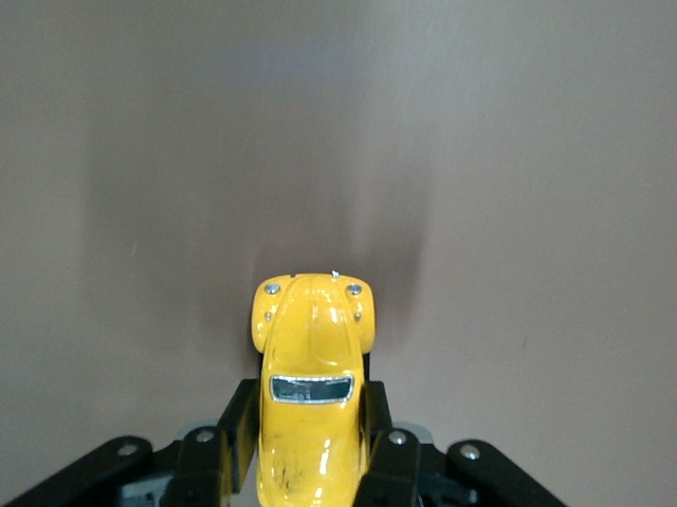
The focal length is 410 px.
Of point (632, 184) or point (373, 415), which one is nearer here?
point (373, 415)

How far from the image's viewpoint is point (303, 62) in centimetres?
16.0

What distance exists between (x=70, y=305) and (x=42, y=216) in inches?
1.49

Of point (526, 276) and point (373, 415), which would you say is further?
point (526, 276)

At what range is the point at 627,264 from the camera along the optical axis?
17.1 centimetres

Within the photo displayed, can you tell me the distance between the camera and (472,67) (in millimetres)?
162

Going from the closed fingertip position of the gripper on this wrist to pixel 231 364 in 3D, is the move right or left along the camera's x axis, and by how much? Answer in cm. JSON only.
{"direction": "left", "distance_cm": 3.5}

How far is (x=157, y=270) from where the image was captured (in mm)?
167

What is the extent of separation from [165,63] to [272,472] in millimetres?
157

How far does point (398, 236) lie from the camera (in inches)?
6.61

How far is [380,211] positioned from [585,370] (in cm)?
11.3

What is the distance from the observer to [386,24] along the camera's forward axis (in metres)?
0.160

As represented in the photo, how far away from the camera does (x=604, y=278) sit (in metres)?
0.172

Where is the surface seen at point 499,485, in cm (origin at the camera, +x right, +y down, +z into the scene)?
(3.7, 5.4, 9.5)

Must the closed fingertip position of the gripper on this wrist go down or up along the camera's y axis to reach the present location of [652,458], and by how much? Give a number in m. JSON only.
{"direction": "down", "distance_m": 0.031}

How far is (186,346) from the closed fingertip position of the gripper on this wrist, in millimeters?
58

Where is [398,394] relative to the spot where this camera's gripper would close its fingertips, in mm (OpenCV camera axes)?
(35, 0, 10)

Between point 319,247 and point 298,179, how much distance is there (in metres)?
0.029

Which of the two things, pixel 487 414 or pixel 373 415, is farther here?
pixel 487 414

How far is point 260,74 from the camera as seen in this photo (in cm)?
16.0

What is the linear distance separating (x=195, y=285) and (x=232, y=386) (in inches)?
1.78

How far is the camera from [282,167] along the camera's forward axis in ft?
0.538

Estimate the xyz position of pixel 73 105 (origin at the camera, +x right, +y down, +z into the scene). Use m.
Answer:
(-0.106, -0.059, 0.160)

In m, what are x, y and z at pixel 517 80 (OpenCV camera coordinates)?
(0.071, -0.070, 0.163)

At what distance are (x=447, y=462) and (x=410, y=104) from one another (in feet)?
0.419
